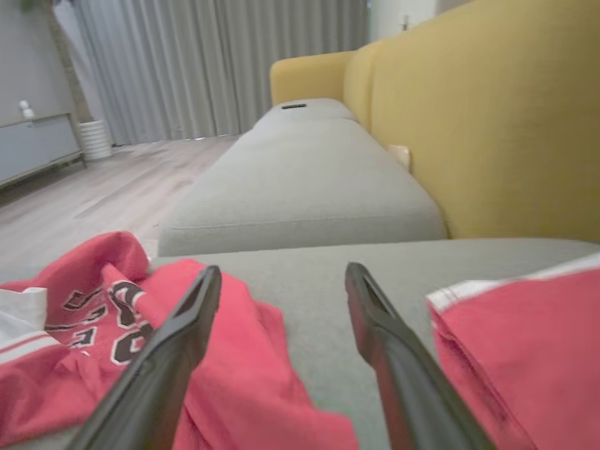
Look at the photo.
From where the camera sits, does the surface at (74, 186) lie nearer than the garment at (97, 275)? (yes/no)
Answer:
no
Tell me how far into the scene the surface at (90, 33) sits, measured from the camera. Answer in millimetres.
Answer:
roughly 3284 mm
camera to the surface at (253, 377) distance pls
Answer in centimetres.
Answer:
roughly 16.2 cm
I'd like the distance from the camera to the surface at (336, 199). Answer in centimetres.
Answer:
roughly 58.8 cm
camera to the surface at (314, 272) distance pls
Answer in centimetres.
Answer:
roughly 33.1 cm
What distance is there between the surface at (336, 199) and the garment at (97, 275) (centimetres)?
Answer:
roughly 41.1 cm
